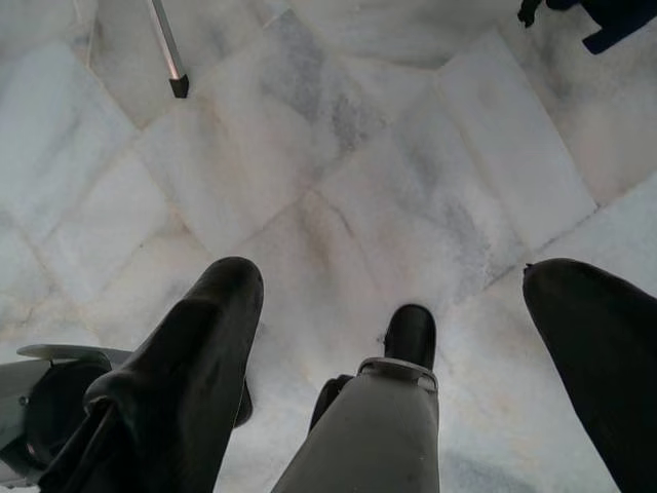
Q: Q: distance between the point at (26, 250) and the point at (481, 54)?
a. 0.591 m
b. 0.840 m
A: b.
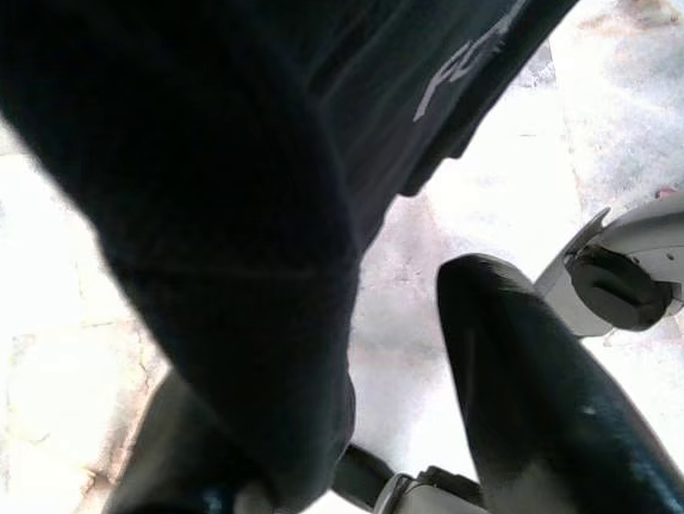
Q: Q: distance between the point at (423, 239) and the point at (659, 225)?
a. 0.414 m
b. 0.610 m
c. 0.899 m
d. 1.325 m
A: a.
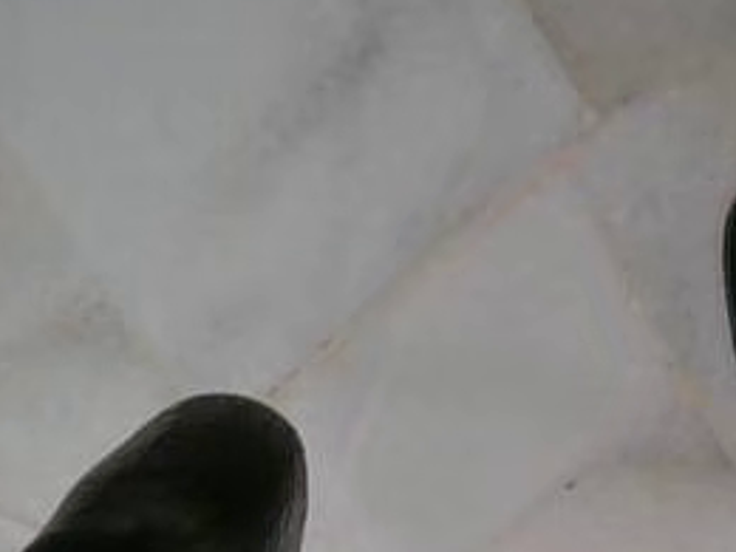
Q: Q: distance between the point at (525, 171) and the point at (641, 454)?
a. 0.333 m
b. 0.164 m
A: b.
